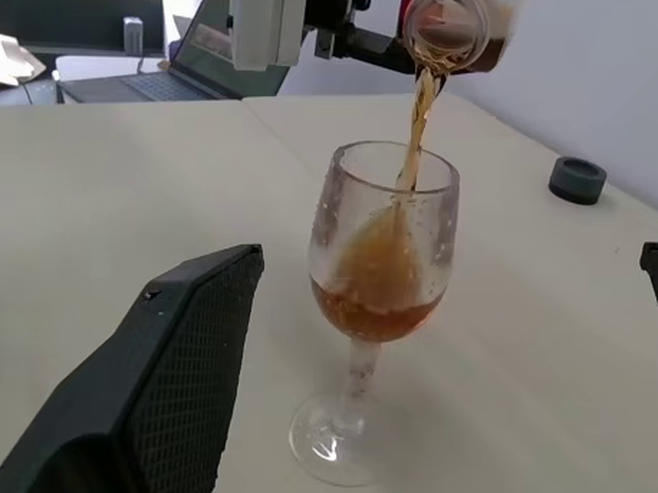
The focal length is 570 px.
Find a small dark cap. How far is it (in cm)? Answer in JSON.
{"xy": [578, 176], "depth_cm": 66.8}
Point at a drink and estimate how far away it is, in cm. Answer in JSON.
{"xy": [417, 131], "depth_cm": 27.9}
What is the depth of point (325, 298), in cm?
27.3
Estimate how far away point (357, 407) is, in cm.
35.0
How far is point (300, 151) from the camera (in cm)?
67.4
